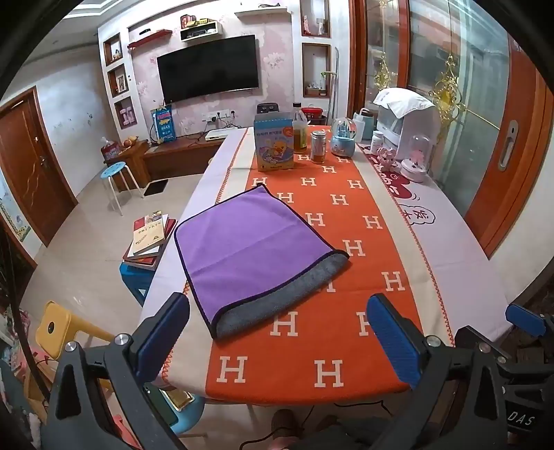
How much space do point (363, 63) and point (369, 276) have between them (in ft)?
5.55

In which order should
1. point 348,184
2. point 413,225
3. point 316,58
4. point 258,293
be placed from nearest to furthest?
point 258,293 < point 413,225 < point 348,184 < point 316,58

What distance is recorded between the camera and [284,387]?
260mm

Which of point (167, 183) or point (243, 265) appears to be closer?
point (243, 265)

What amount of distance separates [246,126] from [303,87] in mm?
795

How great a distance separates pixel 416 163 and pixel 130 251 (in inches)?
45.82

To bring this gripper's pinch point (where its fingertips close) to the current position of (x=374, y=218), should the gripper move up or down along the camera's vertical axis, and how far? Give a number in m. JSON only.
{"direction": "up", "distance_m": 0.077}

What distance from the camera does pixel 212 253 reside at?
0.45m

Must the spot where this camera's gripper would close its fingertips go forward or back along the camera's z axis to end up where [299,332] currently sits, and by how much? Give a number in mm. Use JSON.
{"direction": "forward", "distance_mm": 194}

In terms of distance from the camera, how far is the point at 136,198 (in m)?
2.02

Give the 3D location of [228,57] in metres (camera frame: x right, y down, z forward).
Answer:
(-0.484, -1.810, 1.582)

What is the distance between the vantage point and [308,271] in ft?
1.30

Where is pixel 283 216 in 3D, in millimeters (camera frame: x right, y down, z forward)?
(20, -45, 519)

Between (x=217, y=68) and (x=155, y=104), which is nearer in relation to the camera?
(x=217, y=68)

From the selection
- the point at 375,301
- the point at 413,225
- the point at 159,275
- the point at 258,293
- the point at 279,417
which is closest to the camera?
the point at 375,301

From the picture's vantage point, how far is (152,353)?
0.07 meters

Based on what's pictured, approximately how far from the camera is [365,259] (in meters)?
0.42

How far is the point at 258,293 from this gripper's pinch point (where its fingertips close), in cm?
25.8

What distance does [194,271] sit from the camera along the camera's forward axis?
0.41m

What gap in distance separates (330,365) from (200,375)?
20.7 centimetres

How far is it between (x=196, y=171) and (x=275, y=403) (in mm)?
2375

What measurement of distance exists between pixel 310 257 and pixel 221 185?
388 millimetres

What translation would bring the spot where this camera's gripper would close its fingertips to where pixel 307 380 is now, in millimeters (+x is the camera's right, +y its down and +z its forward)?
(49, 186, 135)

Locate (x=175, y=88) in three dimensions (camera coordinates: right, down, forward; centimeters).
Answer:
(-111.7, -162.6, 176.7)

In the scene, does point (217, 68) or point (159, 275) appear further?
point (217, 68)

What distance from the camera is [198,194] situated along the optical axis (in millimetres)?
621

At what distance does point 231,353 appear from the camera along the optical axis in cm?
30.2
